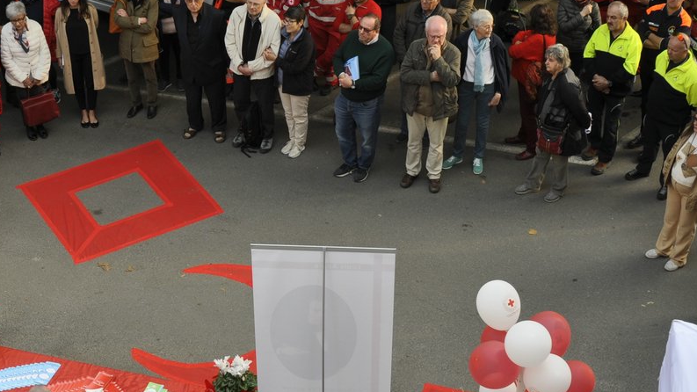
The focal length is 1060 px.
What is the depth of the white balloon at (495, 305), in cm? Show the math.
Opposite edges: (500, 280), (500, 331)
Real span: about 29.2 cm
Apparent span = 331 - 280 = 51 px
Depth = focal length * real span / apparent span = 1060 * 29.2 / 51 = 606.9 cm
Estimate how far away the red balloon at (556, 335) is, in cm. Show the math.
Opposite edges: (537, 312), (564, 355)
Real span: about 28.8 cm
Apparent span = sqrt((564 - 537)^2 + (355 - 312)^2) = 51 px
Depth = focal length * real span / apparent span = 1060 * 28.8 / 51 = 598.6 cm
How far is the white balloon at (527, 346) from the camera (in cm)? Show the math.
Opposite edges: (504, 343), (552, 343)
Real span: about 26.2 cm
Apparent span = 552 - 504 = 48 px
Depth = focal length * real span / apparent span = 1060 * 26.2 / 48 = 578.6 cm
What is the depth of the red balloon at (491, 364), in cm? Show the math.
Opposite edges: (479, 343), (508, 385)
Real span: about 28.9 cm
Apparent span = sqrt((508 - 479)^2 + (385 - 343)^2) = 51 px
Depth = focal length * real span / apparent span = 1060 * 28.9 / 51 = 600.7 cm
